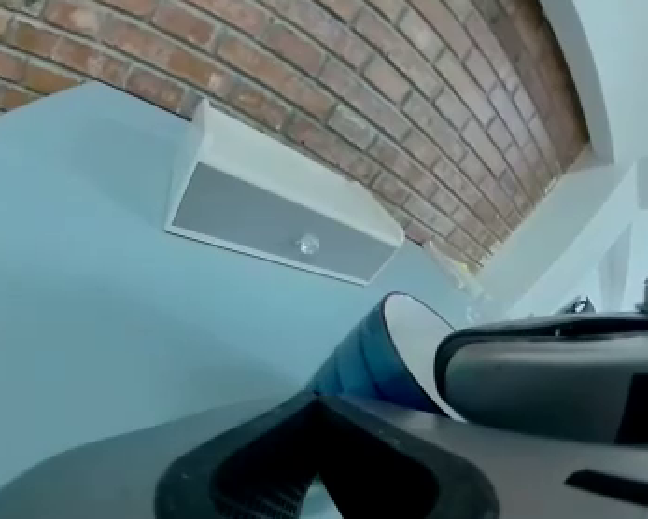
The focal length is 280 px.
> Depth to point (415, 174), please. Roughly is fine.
The camera is separated from point (415, 174) by 26 inches.
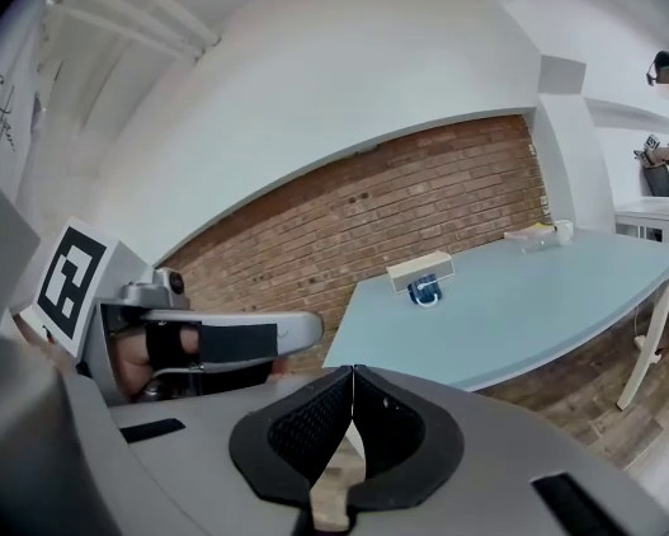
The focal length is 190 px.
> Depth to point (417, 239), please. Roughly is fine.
The camera is separated from point (417, 239) by 37 inches.
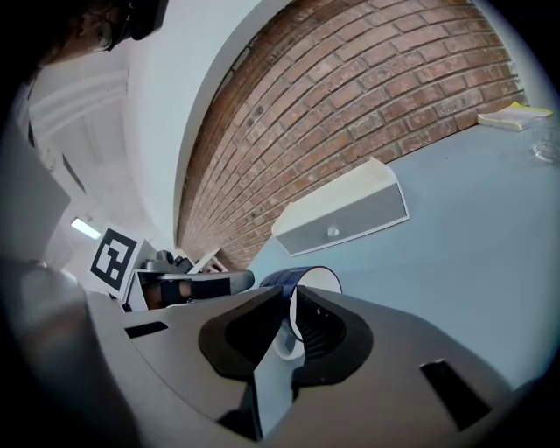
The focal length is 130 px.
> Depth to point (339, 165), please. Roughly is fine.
The camera is separated from point (339, 165) by 17 inches.
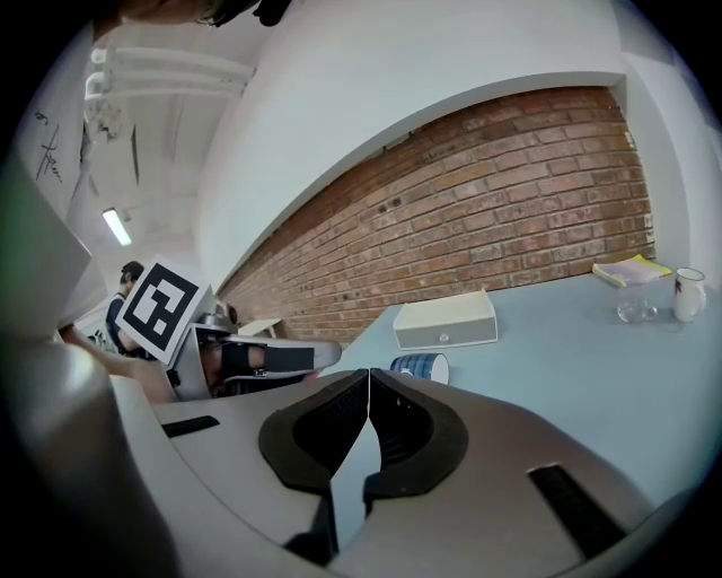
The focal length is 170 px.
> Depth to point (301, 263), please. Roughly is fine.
The camera is separated from point (301, 263) by 43 inches.
